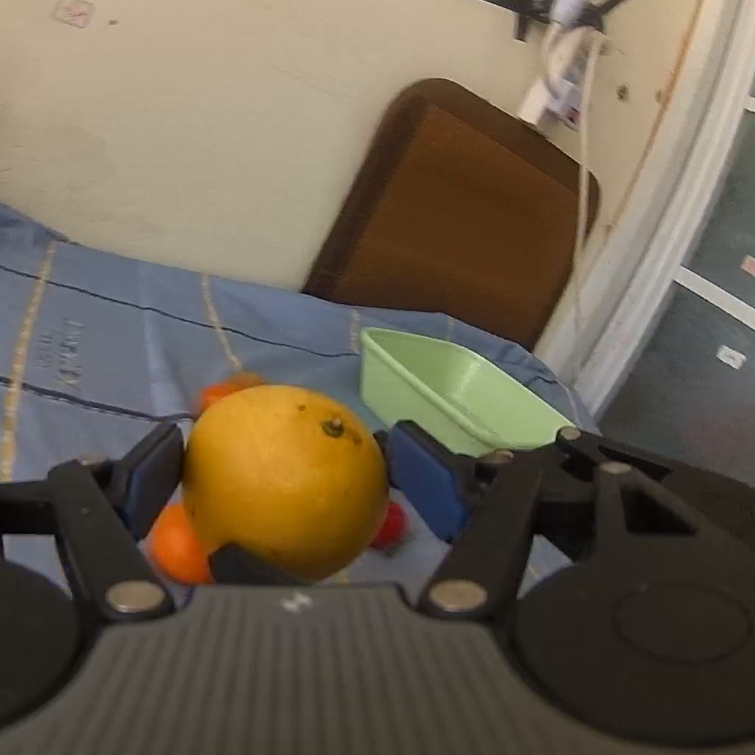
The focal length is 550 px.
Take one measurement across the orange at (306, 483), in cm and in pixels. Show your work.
Real size ≈ 5.5 cm
Endpoints: (187, 449), (386, 507)
Size in the image = √((386 - 187)² + (507 - 449)²) = 207 px
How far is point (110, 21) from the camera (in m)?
0.421
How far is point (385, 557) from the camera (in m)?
0.267
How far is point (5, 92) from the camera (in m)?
0.417
